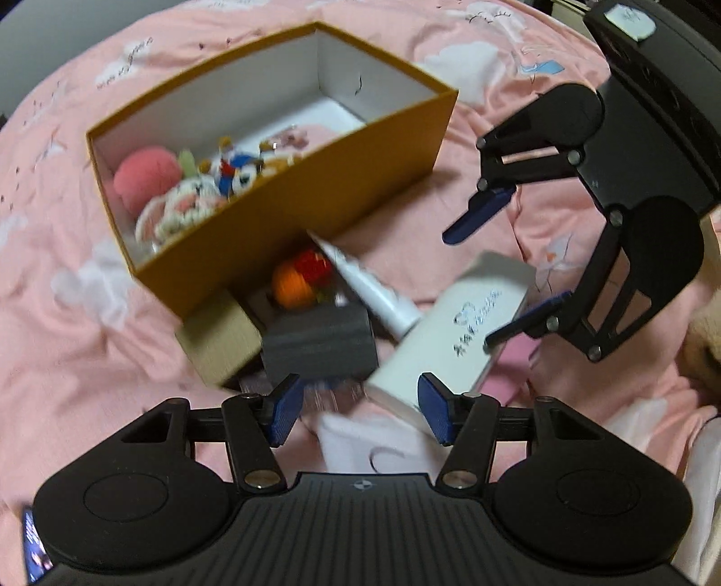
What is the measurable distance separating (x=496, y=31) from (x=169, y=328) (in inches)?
24.66

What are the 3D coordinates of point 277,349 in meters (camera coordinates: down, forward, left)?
(0.030, 0.208, 0.053)

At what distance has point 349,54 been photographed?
0.310m

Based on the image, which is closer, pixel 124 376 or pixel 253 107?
pixel 124 376

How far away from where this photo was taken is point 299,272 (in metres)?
0.250

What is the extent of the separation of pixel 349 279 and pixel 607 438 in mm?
201

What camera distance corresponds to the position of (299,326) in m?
0.221

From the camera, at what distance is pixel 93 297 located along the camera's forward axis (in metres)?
0.251

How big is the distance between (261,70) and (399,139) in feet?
0.686

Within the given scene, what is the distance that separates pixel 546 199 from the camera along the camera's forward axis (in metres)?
0.289

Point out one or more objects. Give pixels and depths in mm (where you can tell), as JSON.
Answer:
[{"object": "white cloth", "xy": [374, 442]}, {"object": "white tube", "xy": [370, 289], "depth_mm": 235}, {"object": "open orange box", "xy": [289, 212], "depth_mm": 237}, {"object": "tan box", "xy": [221, 338], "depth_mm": 229}, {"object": "pink ball", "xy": [145, 178], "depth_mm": 258}, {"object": "pink bedsheet", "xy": [68, 316]}]

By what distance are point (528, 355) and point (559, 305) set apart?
101 millimetres

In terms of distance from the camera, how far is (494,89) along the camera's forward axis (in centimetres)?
36.8

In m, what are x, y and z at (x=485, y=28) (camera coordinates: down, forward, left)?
(-0.452, 0.391, -0.206)

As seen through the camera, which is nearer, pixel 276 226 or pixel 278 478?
pixel 278 478

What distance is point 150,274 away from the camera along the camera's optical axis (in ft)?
0.581

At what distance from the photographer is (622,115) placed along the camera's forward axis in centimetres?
10.1
